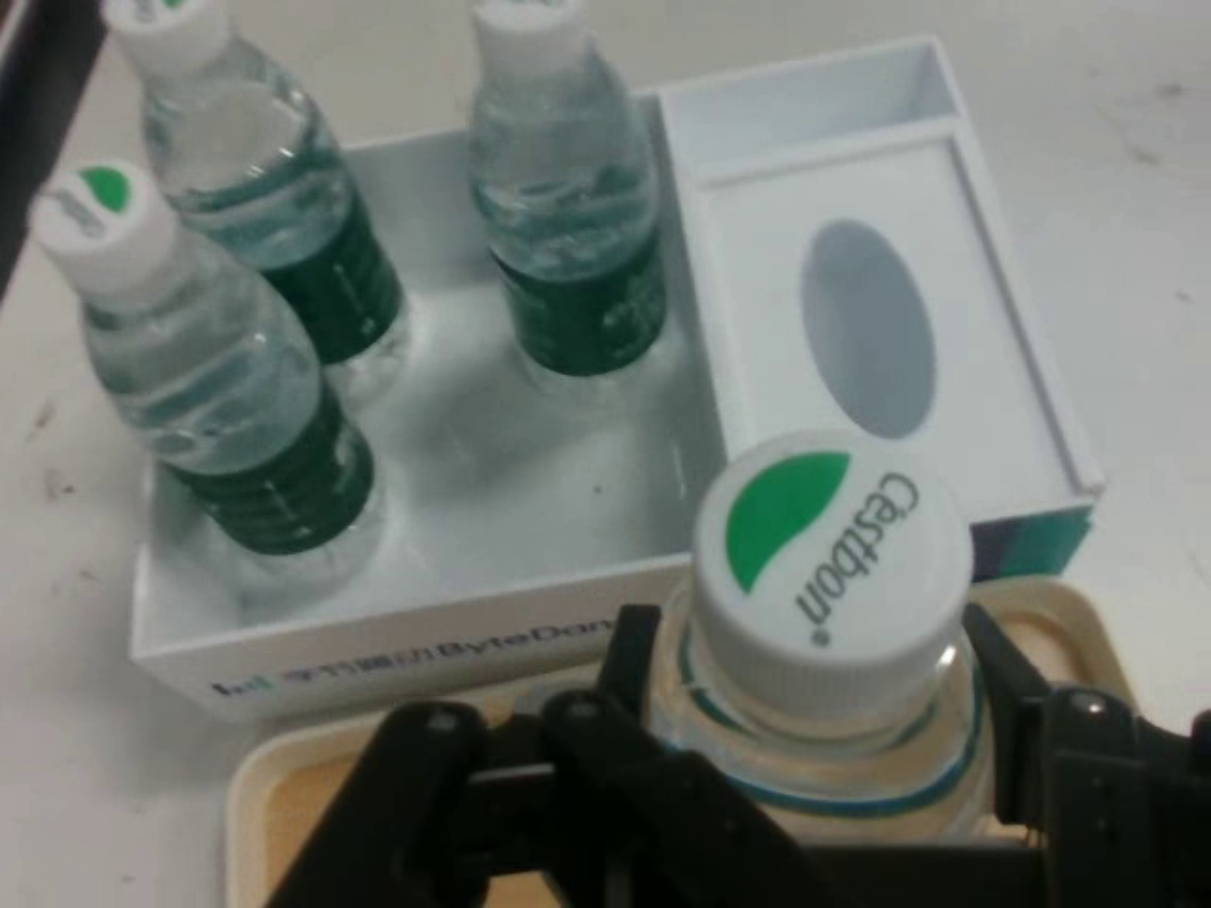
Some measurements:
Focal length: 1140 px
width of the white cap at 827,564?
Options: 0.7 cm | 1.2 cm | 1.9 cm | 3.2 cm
3.2 cm
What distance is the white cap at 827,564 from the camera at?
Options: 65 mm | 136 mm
136 mm
